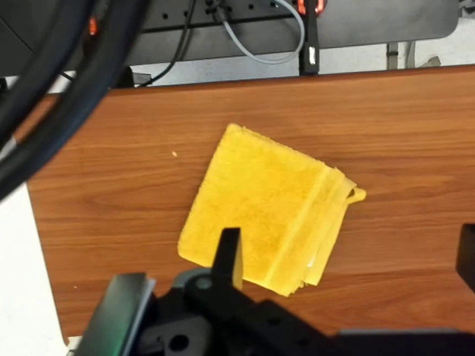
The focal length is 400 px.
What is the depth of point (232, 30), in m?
0.491
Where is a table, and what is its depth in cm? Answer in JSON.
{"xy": [413, 146], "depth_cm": 49.0}
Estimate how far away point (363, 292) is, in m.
0.546
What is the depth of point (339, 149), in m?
0.493
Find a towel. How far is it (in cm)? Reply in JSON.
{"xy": [261, 196], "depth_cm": 48.6}
